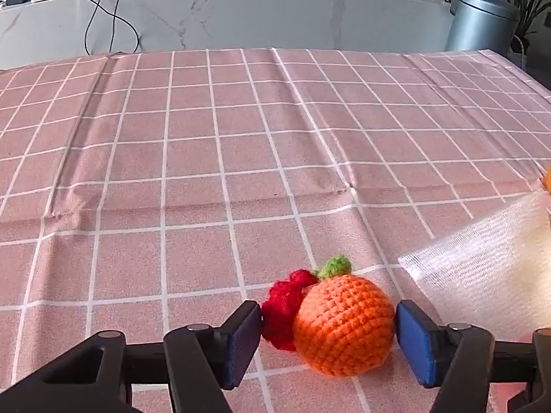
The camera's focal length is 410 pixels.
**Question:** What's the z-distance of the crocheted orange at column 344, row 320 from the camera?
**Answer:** ~14.3 cm

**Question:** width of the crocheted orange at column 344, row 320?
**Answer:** ~3.7 cm

